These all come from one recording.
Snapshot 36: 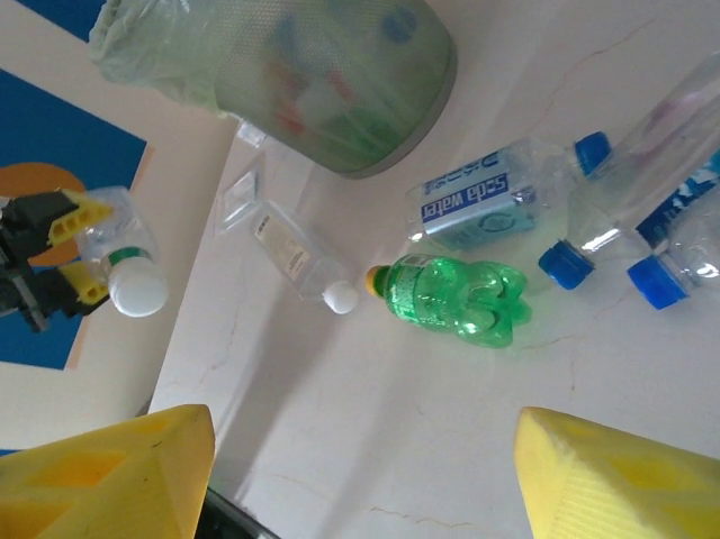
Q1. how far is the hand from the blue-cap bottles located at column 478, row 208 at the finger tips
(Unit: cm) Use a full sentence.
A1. The blue-cap bottles located at column 478, row 208 are 26.9 centimetres away.

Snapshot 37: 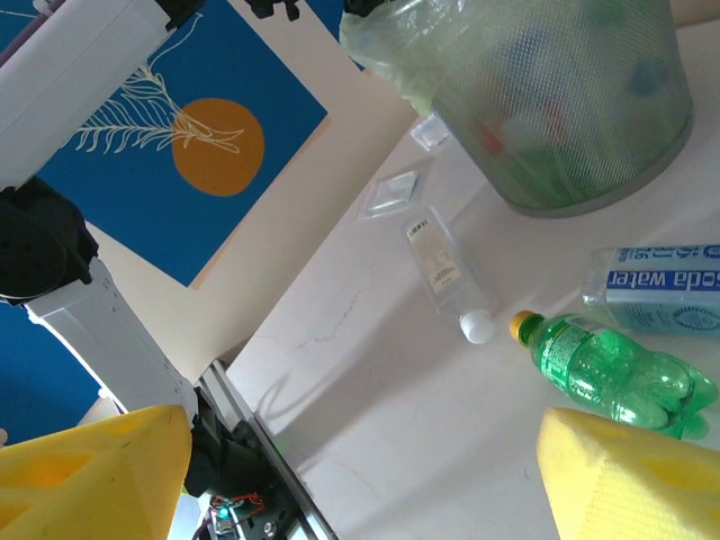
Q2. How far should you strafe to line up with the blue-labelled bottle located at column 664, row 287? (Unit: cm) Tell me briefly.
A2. Should be 21.2 centimetres right.

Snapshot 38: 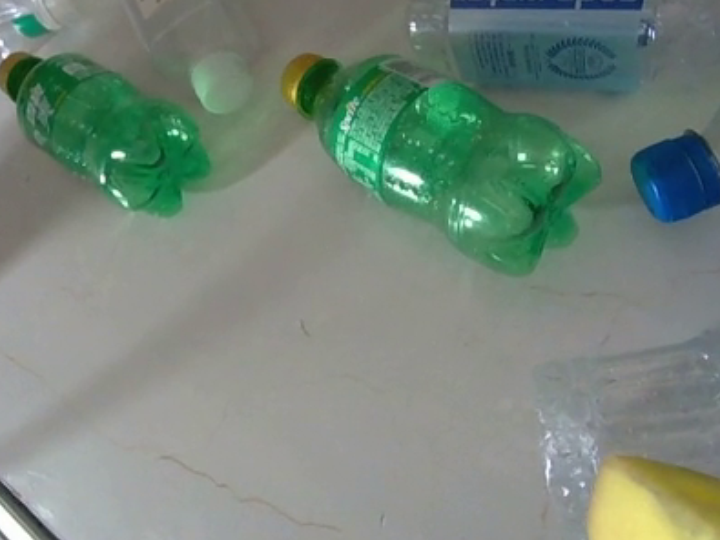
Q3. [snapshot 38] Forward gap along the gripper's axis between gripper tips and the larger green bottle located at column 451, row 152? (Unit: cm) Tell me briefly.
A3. I'd say 19.9 centimetres.

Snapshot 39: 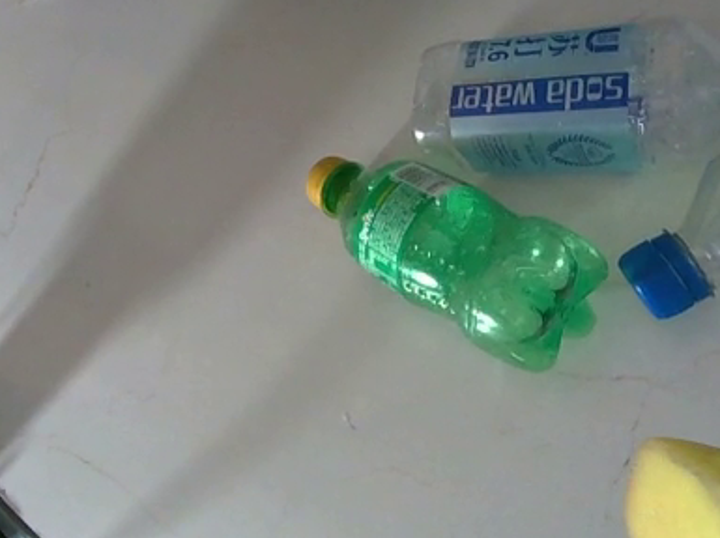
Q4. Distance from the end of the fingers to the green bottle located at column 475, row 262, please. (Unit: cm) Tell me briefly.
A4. Estimated at 22.5 centimetres.

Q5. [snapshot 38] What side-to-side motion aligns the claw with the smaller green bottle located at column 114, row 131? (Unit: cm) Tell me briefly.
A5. My estimate is 8.1 centimetres left.

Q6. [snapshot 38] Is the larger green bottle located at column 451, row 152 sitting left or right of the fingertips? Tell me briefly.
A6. right

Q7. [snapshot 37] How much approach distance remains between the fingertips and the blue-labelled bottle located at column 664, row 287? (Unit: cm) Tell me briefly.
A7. About 20.3 centimetres.

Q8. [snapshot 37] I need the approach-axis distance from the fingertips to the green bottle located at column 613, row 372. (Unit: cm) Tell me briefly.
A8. Close to 16.7 centimetres.

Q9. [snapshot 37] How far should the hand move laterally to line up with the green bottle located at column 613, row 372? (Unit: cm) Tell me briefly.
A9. It comes to 17.0 centimetres right.

